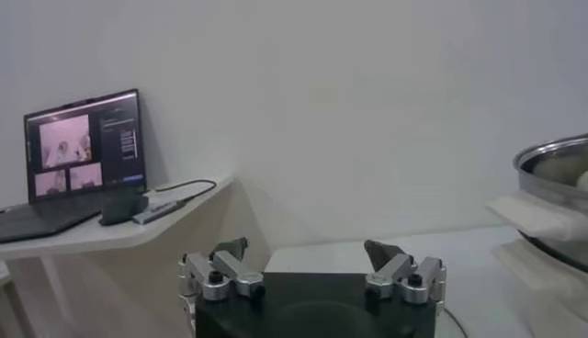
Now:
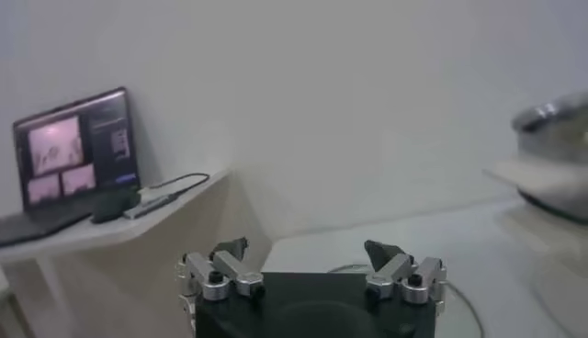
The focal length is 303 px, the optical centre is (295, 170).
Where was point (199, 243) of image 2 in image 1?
[200, 246]
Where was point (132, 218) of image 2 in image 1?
[141, 223]
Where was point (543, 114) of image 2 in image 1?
[544, 151]
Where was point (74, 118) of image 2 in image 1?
[85, 116]
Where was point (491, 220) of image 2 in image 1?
[489, 245]
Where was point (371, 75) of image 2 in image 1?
[380, 95]
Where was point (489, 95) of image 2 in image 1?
[493, 121]
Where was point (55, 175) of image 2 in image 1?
[62, 171]
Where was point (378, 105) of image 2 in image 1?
[384, 124]
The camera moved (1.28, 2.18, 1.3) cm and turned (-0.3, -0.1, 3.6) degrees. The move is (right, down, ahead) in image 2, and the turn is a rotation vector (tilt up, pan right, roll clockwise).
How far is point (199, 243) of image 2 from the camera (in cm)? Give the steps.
Same point in image 1: (200, 246)
Lens distortion: small
Corrected for the turn = (200, 246) rotated by (0.3, 0.1, -3.6) degrees = (206, 250)
Shift in x = 206 − 199 = 7 px, too small to triangulate
Estimated depth ≈ 80.4 cm
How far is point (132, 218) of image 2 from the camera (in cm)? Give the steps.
Same point in image 1: (141, 223)
Lens distortion: small
Corrected for the turn = (141, 223) rotated by (0.3, 0.1, -3.6) degrees = (145, 231)
Shift in x = 145 − 132 = 13 px
Pixels from centre = 145 − 295 = -150 px
Depth = (focal length × move right − pixels from centre × move ahead) / shift = (303 × 1.28 − (-150) × 1.3) / 13 = (387.84 − (-195)) / 13 = 582.84 / 13 = 44.8 cm
